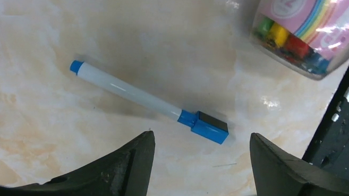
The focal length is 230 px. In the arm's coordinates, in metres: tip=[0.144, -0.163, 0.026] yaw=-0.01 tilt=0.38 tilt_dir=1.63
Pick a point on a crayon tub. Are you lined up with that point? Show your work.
Crayon tub: pixel (322, 19)
Spot straight below the gripper: (200, 133)
Offset right in the image ≈ 0.048 m
Offset up in the image ≈ 0.076 m
Image right, in the arm's axes = (cos(yaw), sin(yaw)) = (cos(-0.01), sin(-0.01)) = (1.000, -0.010)
Image up, in the arm's axes = (-sin(yaw), cos(yaw)) = (0.010, 1.000)
Move = offset right · image right + offset up · image up = 0.048 · (1.000, -0.010) + 0.076 · (0.010, 1.000) = (0.049, 0.076) m
Target = tip + move = (0.144, -0.163) + (0.049, 0.076) = (0.193, -0.087) m
Length of the move = √(0.049² + 0.076²) = 0.090 m
Lined up (within 0.02 m)? 0.090 ≥ 0.02, so no
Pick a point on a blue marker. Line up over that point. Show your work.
Blue marker: pixel (130, 94)
Spot straight below the gripper: (200, 133)
Offset right in the image ≈ -0.046 m
Offset up in the image ≈ 0.025 m
Image right, in the arm's axes = (cos(yaw), sin(yaw)) = (cos(-0.01), sin(-0.01)) = (1.000, -0.010)
Image up, in the arm's axes = (-sin(yaw), cos(yaw)) = (0.010, 1.000)
Move = offset right · image right + offset up · image up = -0.046 · (1.000, -0.010) + 0.025 · (0.010, 1.000) = (-0.046, 0.025) m
Target = tip + move = (0.144, -0.163) + (-0.046, 0.025) = (0.098, -0.138) m
Length of the move = √((-0.046)² + 0.025²) = 0.052 m
Lined up before moving (within 0.02 m)? 0.052 ≥ 0.02, so no
